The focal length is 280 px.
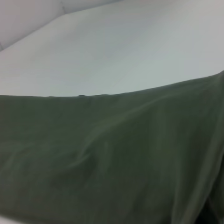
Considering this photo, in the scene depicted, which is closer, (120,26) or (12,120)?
(12,120)

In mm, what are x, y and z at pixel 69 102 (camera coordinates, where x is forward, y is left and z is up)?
(463, 70, 15)

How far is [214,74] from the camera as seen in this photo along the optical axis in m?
0.392

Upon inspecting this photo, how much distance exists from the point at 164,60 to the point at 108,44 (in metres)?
0.233

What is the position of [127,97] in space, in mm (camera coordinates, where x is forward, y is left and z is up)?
(416, -22, 21)

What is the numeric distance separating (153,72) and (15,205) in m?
0.289

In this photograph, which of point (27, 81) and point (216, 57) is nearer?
point (216, 57)

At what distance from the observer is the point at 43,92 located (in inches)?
21.67

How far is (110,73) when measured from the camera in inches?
20.72

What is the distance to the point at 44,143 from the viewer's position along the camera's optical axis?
374 mm

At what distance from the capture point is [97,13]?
1.085m

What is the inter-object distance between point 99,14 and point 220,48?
69.6 centimetres

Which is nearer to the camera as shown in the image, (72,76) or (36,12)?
(72,76)

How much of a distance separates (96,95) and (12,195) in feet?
0.680

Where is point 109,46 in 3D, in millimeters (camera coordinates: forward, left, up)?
(673, 5, 155)

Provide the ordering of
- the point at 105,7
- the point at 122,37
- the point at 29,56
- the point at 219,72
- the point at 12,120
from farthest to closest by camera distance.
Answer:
the point at 105,7, the point at 29,56, the point at 122,37, the point at 12,120, the point at 219,72

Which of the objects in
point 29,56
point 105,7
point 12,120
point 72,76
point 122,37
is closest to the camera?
point 12,120

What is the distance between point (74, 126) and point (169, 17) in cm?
47.0

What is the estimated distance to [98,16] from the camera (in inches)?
41.01

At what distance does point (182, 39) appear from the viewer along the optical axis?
0.560m

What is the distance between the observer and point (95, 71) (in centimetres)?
55.9

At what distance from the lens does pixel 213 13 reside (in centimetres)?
64.0

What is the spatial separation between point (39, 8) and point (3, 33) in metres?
0.213
